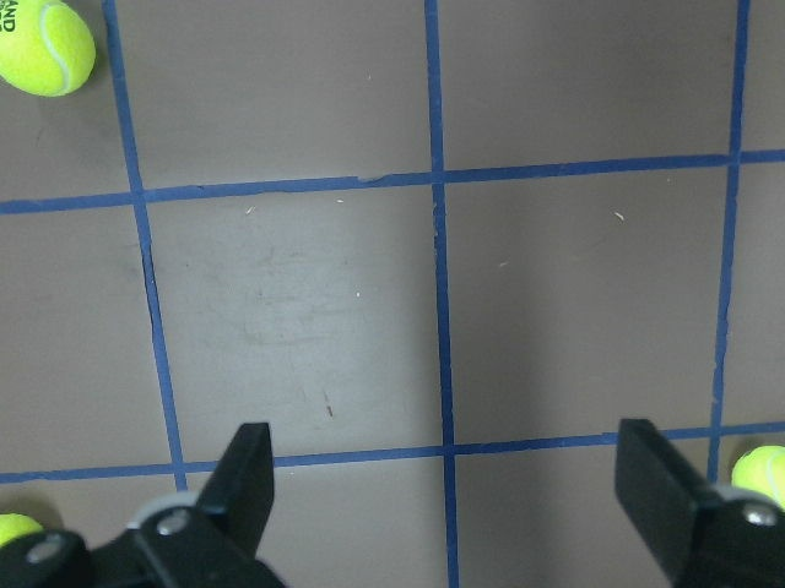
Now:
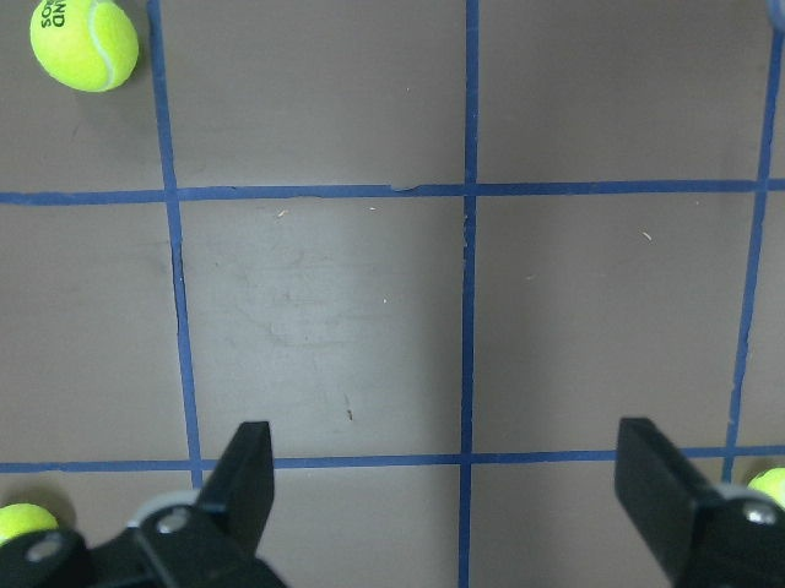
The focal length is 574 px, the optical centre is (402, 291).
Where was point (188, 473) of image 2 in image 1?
[171, 476]
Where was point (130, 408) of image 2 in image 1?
[109, 413]
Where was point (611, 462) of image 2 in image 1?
[596, 447]
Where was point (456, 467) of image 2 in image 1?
[440, 458]
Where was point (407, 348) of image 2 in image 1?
[384, 341]
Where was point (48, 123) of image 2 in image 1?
[10, 130]
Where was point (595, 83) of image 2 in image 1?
[558, 64]
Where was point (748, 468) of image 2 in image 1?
[735, 447]
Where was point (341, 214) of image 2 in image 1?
[309, 209]
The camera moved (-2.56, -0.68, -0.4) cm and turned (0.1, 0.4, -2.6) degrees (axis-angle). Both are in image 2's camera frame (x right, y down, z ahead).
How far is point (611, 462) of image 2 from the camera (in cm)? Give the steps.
Match in image 1: (596, 447)
Lens distortion: small
Corrected for the turn = (596, 447) rotated by (-0.1, -0.4, 2.6) degrees = (584, 456)
Parallax in x = 584 - 611 = -27 px
Pixels from centre = 584 - 402 = 182 px
Depth = (focal length * move right - pixels from centre * move ahead) / parallax = (574 * (-2.56) - 182 * (-0.4)) / (-27) = (-1469.44 - (-72.8)) / (-27) = -1396.64 / (-27) = 51.7 cm
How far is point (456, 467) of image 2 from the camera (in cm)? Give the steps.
Match in image 1: (440, 458)
Lens distortion: small
Corrected for the turn = (440, 458) rotated by (-0.1, -0.4, 2.6) degrees = (428, 460)
Parallax in x = 428 - 456 = -28 px
Pixels from centre = 428 - 402 = 26 px
Depth = (focal length * move right - pixels from centre * move ahead) / parallax = (574 * (-2.56) - 26 * (-0.4)) / (-28) = (-1469.44 - (-10.4)) / (-28) = -1459.04 / (-28) = 52.1 cm
